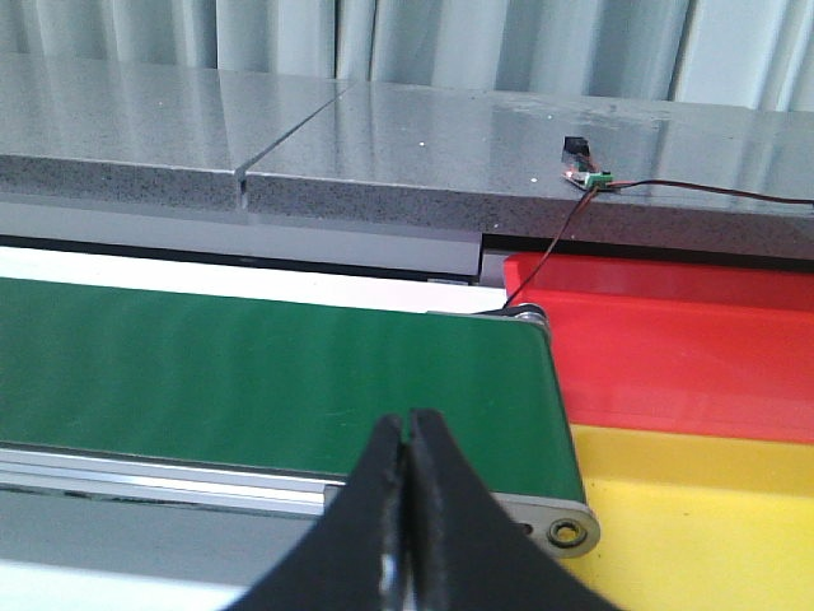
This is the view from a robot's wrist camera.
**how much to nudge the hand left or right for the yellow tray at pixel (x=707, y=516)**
Measured left/right from the fingertips, the yellow tray sits 16.3cm right.

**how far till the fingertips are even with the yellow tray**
Projected onto the approach axis, the distance from the fingertips to the yellow tray comes to 18.5cm.

